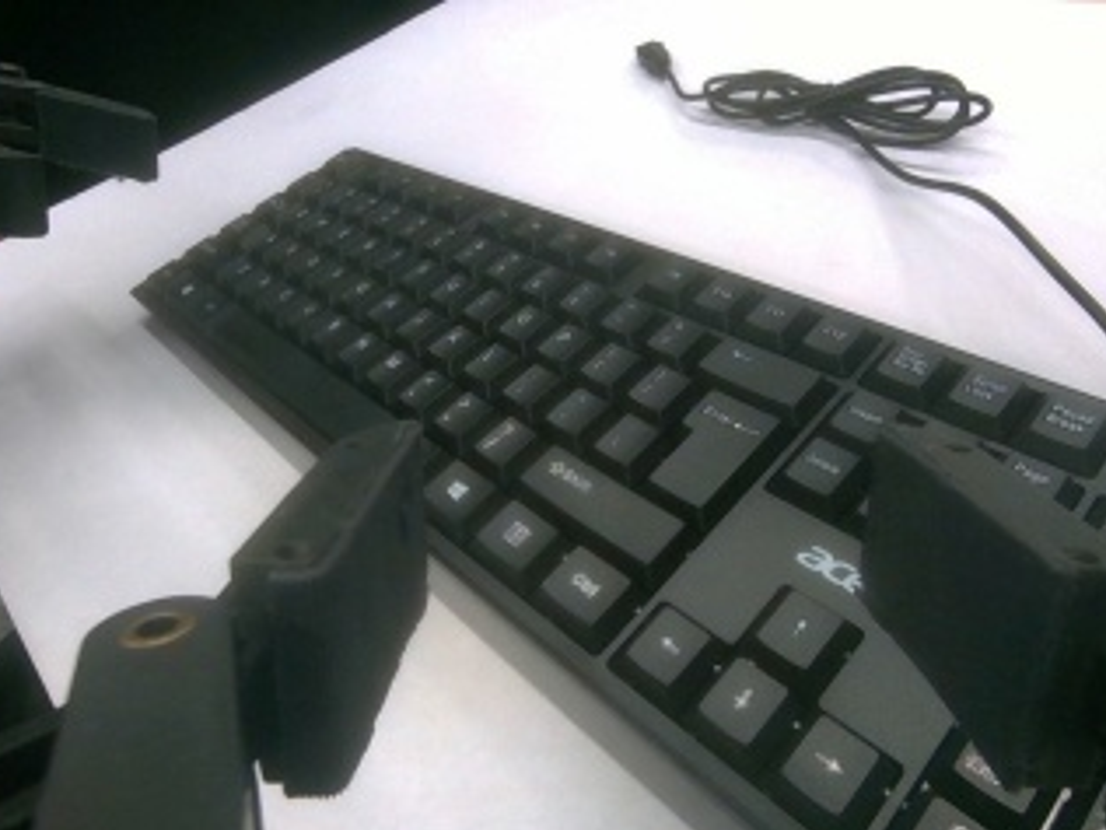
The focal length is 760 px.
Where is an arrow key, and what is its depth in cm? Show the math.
Position in the image: (764, 674)
Edge pixels: (721, 728), (764, 673)
Apparent size = sqrt((764 - 721)^2 + (728 - 673)^2) = 70 px
Physical size: about 1.4 cm
Distance = focal length * physical size / apparent size = 760 * 1.4 / 70 = 15.2 cm
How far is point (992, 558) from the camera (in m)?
0.071
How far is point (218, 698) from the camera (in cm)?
5.4
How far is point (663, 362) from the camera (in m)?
0.221
